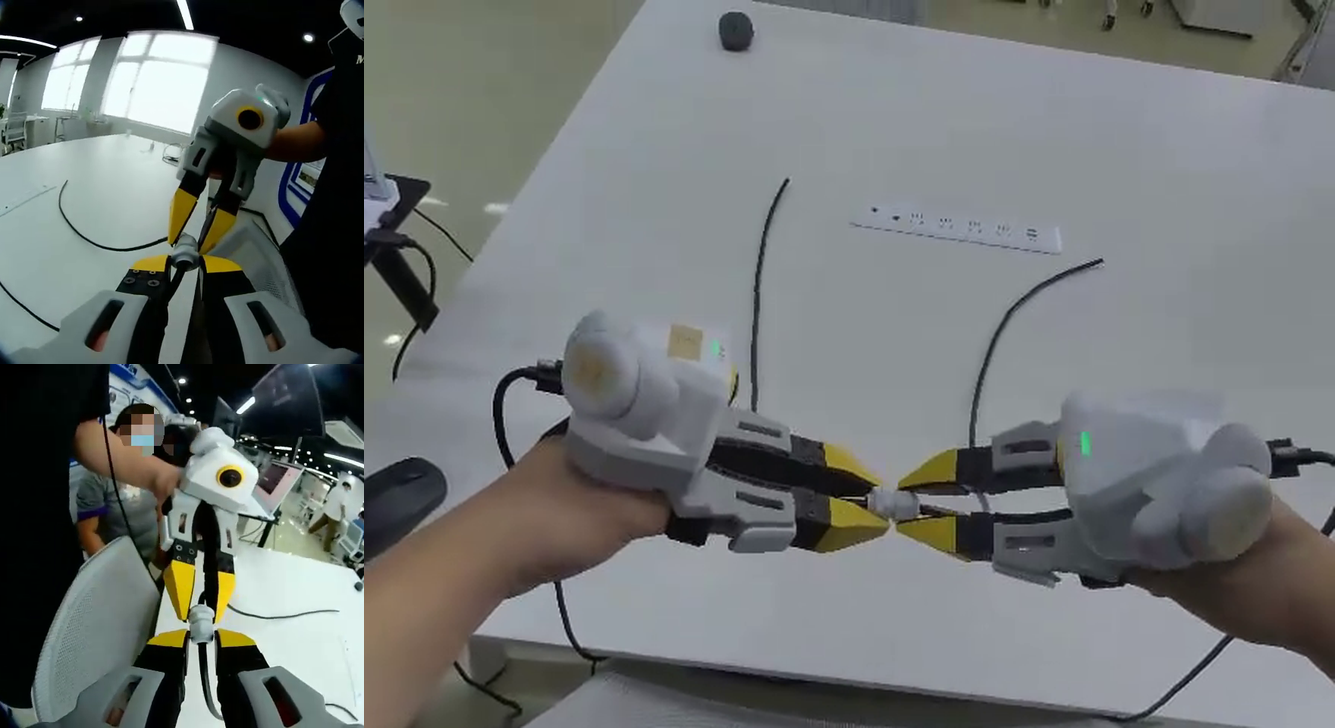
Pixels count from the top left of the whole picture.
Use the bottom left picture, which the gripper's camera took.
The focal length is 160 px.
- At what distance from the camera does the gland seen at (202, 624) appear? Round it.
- 4 in
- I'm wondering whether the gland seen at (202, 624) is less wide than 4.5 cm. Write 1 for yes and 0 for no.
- 1
